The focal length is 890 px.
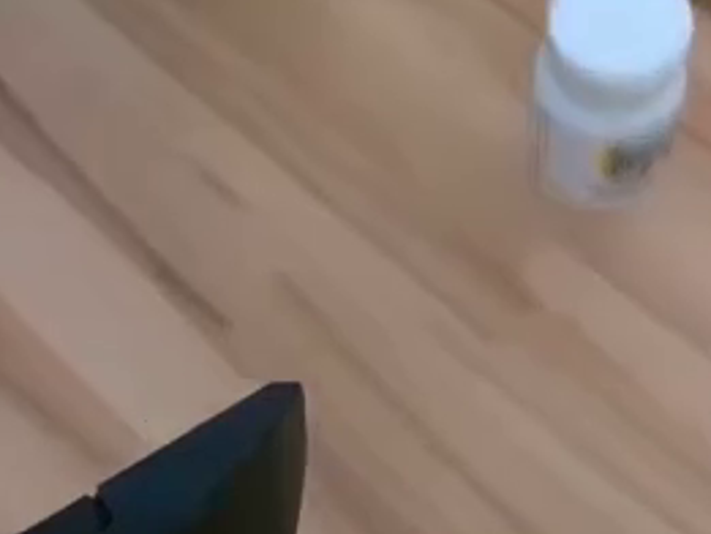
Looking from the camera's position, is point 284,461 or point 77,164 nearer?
point 284,461

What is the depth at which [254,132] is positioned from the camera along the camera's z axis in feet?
1.237

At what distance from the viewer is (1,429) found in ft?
1.156

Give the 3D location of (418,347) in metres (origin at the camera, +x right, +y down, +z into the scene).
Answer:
(0.024, 0.030, 0.333)

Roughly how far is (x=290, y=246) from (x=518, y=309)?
9.4 cm

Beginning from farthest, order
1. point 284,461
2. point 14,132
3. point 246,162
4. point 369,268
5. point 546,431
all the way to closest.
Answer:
point 14,132 → point 246,162 → point 369,268 → point 546,431 → point 284,461

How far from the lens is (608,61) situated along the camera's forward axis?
0.837 feet

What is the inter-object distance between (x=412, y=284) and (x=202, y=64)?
0.458ft

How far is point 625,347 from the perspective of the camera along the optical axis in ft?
1.046

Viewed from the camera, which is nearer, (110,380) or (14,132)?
(110,380)

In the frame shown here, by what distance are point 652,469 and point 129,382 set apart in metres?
0.199

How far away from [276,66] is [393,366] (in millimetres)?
143

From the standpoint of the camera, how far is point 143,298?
36.0cm

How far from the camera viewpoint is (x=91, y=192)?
381mm

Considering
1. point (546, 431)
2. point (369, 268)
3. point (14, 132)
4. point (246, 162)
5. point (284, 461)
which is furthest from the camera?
point (14, 132)

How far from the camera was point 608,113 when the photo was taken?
0.272m

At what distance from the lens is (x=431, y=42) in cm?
37.7

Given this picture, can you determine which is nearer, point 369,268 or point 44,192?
point 369,268

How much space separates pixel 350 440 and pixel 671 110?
162 millimetres

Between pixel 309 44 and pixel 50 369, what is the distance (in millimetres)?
171

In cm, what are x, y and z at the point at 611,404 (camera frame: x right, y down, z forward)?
(9.4, 5.0, 31.3)

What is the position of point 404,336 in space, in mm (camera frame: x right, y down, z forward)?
(19, 26, 336)

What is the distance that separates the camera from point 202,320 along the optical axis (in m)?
0.353
